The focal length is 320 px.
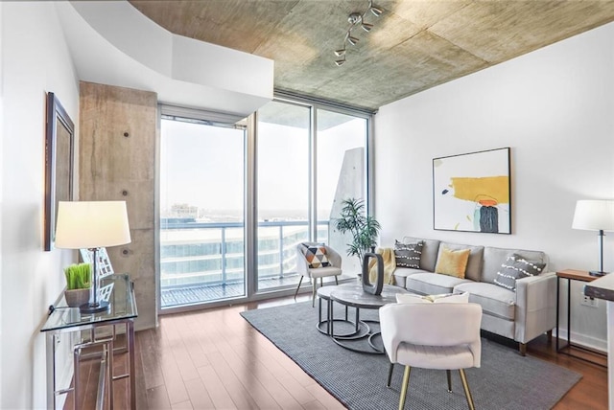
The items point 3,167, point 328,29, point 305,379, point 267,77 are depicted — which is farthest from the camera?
point 267,77

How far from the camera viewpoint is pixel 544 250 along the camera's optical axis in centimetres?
324

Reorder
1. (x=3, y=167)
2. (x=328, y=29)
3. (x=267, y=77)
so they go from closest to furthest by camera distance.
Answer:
(x=3, y=167)
(x=328, y=29)
(x=267, y=77)

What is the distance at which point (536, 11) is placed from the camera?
2.61 meters

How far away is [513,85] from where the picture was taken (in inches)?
137

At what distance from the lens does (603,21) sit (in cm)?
279

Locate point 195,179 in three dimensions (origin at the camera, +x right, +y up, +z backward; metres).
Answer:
(-1.39, 0.32, -3.96)

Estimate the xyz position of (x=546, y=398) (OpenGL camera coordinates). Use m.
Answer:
(1.55, -1.26, -2.06)

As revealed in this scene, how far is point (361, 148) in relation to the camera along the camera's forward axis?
17.5 feet

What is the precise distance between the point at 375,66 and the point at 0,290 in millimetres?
3688

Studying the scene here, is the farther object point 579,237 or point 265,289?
point 265,289

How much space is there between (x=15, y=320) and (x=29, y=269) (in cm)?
23

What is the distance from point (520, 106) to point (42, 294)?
4325 mm

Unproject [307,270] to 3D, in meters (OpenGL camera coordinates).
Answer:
(0.01, -0.83, -4.03)

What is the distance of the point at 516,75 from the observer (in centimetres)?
346

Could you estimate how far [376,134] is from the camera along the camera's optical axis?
5.32 metres

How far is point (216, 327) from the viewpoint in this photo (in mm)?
3334

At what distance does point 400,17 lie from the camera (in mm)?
2666

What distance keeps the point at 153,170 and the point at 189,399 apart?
2.17 meters

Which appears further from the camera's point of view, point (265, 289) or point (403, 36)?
point (265, 289)

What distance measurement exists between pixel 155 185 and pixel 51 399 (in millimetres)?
2374

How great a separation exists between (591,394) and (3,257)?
130 inches

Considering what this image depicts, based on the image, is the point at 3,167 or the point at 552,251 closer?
the point at 3,167
